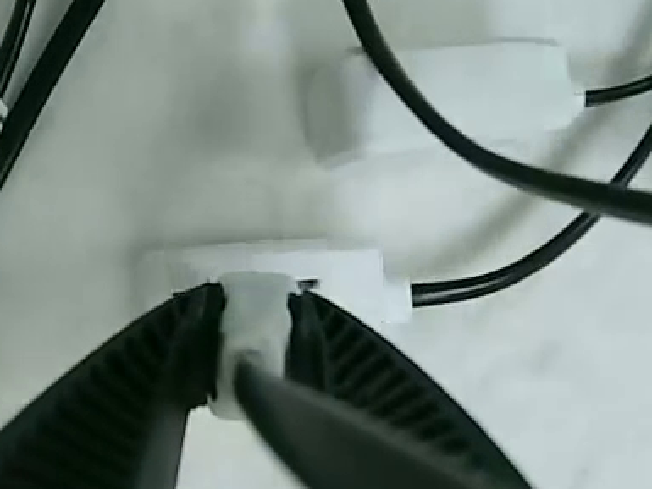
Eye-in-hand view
Question: Verify: the small white plug at (253, 332) has smaller depth from the camera than the white outlet socket at (349, 274).
Answer: Yes

Question: What depth does the camera see the point at (295, 239) at? Answer in millimeters. No need to be exact.
Answer: 170 mm

Question: Depth reading at the point at (58, 420)? Answer in millimeters. No need to be exact.
Answer: 96 mm

Question: The point at (510, 418) is how far from the camera? Answer in millimeters. No need to be exact.
Answer: 184 mm

